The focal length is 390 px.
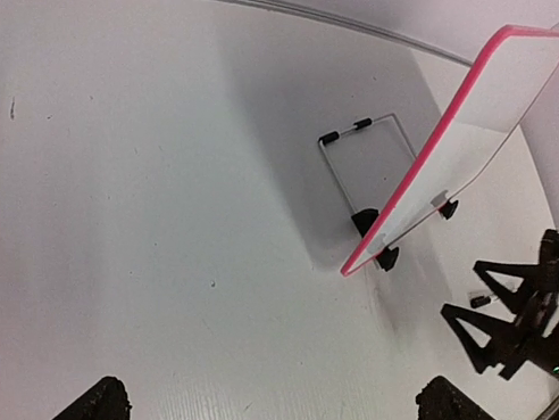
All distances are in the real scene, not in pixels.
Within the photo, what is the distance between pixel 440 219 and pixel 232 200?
0.307 meters

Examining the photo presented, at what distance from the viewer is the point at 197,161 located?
0.384 m

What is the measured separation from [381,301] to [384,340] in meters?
0.046

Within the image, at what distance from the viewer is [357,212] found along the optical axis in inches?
17.93

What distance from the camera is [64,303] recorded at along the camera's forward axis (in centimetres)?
28.5

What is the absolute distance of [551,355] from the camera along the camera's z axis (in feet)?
0.966

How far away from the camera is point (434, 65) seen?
66.9 centimetres

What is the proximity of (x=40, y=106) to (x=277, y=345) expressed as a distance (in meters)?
0.333

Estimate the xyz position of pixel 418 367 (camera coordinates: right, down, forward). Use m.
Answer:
(0.167, 0.189, 0.420)

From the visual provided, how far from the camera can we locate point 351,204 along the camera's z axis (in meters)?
0.453

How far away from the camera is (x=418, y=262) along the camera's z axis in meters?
0.474

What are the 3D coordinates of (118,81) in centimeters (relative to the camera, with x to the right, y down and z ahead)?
(-17.2, -13.6, 37.3)

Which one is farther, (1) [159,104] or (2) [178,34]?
(2) [178,34]

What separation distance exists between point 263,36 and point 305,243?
28.3cm

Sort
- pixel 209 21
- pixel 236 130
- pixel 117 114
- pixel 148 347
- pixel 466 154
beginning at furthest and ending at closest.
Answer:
pixel 209 21 > pixel 236 130 > pixel 117 114 > pixel 466 154 > pixel 148 347

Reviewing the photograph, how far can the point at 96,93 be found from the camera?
1.172 feet

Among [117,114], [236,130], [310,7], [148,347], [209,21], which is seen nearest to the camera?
[148,347]

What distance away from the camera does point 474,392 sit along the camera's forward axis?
44.9cm

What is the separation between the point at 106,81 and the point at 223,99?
5.24 inches

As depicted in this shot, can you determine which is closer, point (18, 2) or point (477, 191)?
point (18, 2)

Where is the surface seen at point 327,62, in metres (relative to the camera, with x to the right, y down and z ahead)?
(0.069, -0.211, 0.525)

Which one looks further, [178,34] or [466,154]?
[178,34]

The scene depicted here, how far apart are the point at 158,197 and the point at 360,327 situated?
252mm
